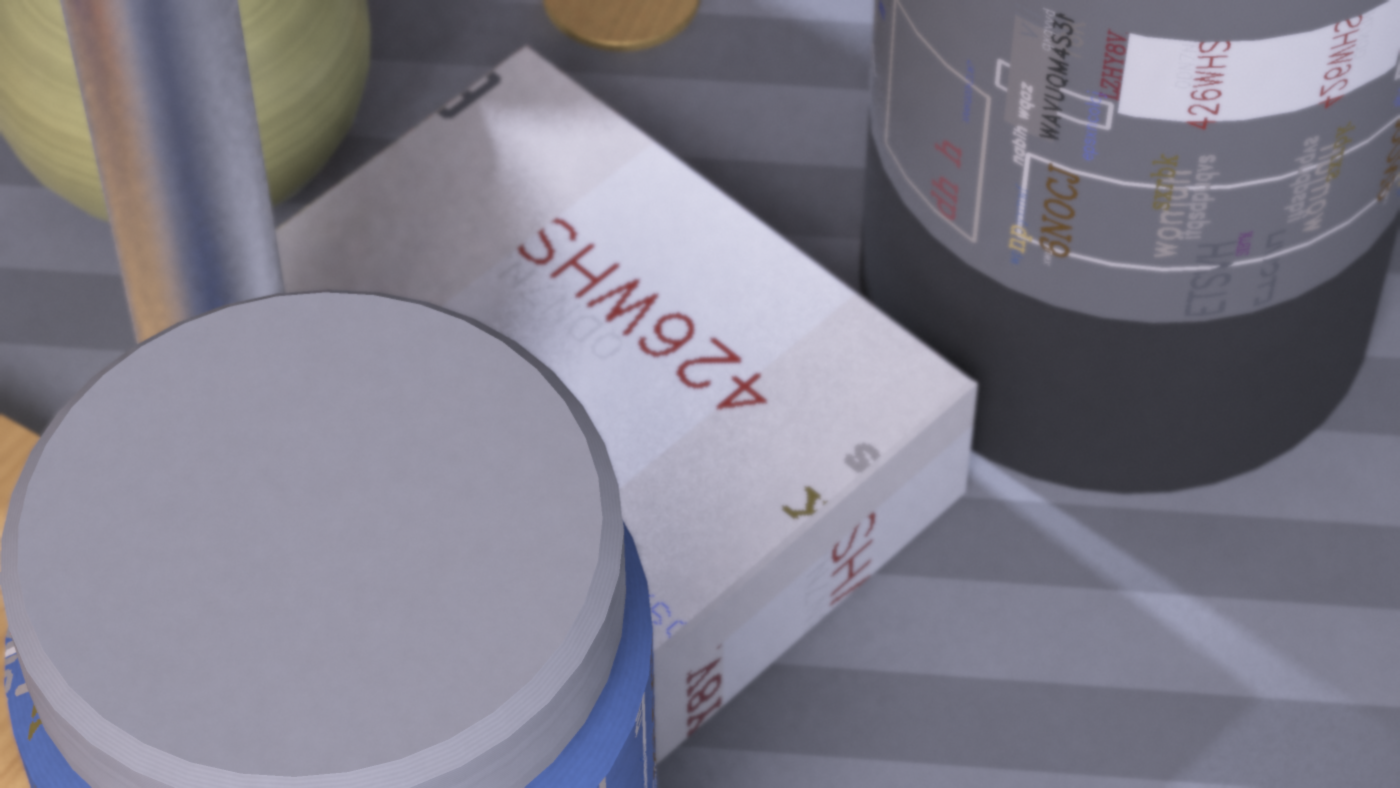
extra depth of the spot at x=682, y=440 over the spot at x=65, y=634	13.3 cm
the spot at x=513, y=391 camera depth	33.4 cm
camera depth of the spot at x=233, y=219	38.7 cm
